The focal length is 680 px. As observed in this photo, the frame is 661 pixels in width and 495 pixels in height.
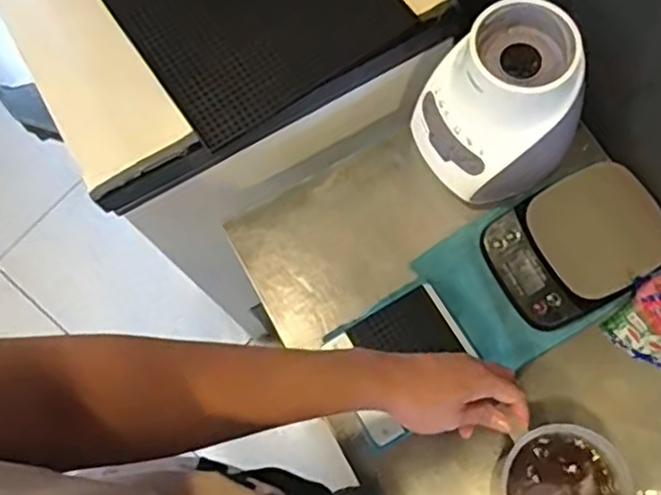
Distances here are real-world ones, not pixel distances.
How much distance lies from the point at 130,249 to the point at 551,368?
1.207 m

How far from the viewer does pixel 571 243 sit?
0.762 metres

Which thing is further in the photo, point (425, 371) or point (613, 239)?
point (613, 239)

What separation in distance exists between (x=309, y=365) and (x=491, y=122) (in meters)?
0.339

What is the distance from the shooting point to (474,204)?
79.1 cm

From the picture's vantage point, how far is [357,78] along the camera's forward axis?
2.744 ft

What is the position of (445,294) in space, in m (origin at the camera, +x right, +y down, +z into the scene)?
(0.134, 0.054, 0.769)

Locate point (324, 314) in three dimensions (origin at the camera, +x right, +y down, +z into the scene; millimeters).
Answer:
(-5, 81, 814)

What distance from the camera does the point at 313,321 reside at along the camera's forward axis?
0.811m

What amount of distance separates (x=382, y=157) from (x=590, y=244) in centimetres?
26.9

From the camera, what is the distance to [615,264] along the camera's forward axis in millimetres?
742

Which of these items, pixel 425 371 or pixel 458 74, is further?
pixel 458 74

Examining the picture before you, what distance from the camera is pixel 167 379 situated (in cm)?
46.6

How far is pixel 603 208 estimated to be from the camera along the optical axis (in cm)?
75.3

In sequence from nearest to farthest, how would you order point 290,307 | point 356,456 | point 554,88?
1. point 554,88
2. point 356,456
3. point 290,307

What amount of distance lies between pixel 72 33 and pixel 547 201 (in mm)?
793

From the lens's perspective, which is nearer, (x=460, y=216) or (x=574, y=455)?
(x=574, y=455)

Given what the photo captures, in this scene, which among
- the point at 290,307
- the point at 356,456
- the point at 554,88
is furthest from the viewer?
the point at 290,307

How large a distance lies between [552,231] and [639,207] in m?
0.101

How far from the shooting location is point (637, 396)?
2.362ft

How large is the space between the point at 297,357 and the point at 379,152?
37.1 centimetres

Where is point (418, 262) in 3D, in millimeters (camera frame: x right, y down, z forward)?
(105, 18, 788)

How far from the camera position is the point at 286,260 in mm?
811
